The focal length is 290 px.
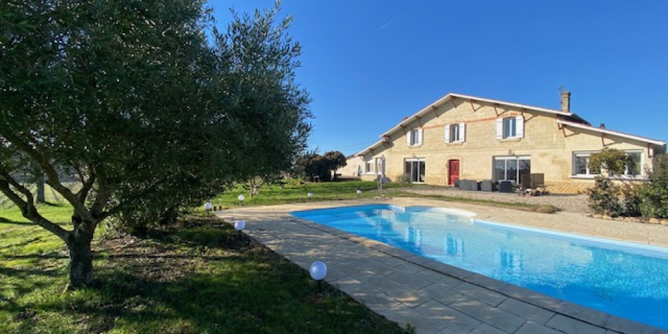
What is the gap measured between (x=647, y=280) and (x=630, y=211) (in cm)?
643

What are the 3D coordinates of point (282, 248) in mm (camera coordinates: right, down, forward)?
(-1243, 1975, 6941)

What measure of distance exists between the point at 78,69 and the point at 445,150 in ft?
83.9

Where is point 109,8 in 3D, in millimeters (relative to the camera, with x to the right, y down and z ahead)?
(-1888, -1333, 2396)

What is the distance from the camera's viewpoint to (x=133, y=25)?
2.91m

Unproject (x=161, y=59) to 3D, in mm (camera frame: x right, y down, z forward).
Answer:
(-1972, -1232, 3258)

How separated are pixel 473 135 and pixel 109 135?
2462 centimetres

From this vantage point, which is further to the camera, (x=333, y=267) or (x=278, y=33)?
(x=333, y=267)

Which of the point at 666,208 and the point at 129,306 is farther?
the point at 666,208

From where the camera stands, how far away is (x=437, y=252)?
888 centimetres

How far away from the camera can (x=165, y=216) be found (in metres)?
7.79

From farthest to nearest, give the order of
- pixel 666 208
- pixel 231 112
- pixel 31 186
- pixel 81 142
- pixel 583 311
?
pixel 666 208 > pixel 31 186 > pixel 583 311 > pixel 231 112 > pixel 81 142

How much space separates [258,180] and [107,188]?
86.7 inches

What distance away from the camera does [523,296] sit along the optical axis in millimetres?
4387

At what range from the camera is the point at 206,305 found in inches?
154

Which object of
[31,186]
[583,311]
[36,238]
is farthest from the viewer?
[36,238]

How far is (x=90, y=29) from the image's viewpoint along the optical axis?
7.62 feet

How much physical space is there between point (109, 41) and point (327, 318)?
12.2 ft

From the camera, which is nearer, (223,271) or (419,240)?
(223,271)

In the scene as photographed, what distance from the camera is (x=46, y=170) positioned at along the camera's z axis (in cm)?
365

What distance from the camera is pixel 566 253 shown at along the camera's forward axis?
26.9ft

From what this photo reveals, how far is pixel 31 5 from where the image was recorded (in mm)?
2268

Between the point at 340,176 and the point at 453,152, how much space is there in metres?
16.3
